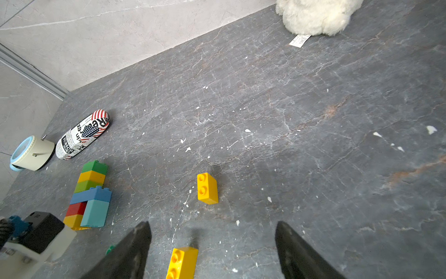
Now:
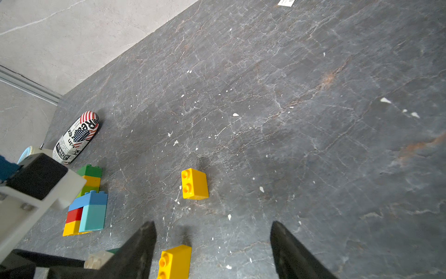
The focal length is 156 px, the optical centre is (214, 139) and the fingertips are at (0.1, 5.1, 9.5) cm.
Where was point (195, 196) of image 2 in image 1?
[209, 199]
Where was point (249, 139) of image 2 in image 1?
[259, 154]
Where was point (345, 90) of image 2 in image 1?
[345, 122]
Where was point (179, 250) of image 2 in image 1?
[188, 250]
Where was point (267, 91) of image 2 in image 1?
[277, 114]
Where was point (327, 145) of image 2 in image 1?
[328, 166]
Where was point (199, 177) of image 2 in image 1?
[212, 182]
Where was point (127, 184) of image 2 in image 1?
[134, 183]
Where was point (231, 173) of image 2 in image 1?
[241, 182]
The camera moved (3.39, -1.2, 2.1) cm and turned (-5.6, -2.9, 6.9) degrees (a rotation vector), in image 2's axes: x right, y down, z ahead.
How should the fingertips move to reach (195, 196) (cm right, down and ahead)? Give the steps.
In image 1: (209, 199)
Lens distortion: small
Corrected for the turn = (209, 199) rotated by (5.6, 2.9, -6.9) degrees = (223, 182)
Disparity in x = 223 - 195 = 28 px
Pixels from centre = 223 - 214 = 9 px
Depth = (focal length * move right - pixels from centre * move ahead) / disparity = (156 * 3.39 - 9 * 2.1) / 28 = (528.84 - 18.9) / 28 = 509.94 / 28 = 18.2 cm
Right of the camera: about -2.2 cm
Down from the camera: about 6.1 cm
Offset = (right, down, depth) - fingertips = (-2.2, 6.1, 18.2) - (0.1, 5.1, 9.5) = (-2.3, 1.0, 8.7) cm
Between the fingers? no
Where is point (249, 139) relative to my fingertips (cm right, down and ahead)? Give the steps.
In image 1: (259, 154)
Lens distortion: small
Corrected for the turn = (259, 154) rotated by (5.6, 2.9, -6.9) degrees = (268, 133)
Disparity in x = 268 - 249 = 19 px
Pixels from centre = 268 - 214 = 54 px
Depth = (focal length * move right - pixels from centre * move ahead) / disparity = (156 * 3.39 - 54 * 2.1) / 19 = (528.84 - 113.4) / 19 = 415.44 / 19 = 21.9 cm
Right of the camera = (x - centre x) * depth / focal length = (249 - 214) * 21.9 / 156 = 4.9 cm
Down from the camera = (y - centre y) * depth / focal length = (139 - 139) * 21.9 / 156 = 0.0 cm
Offset = (right, down, depth) - fingertips = (4.9, 0.0, 21.9) - (0.1, 5.1, 9.5) = (4.8, -5.1, 12.4) cm
Between the fingers? no
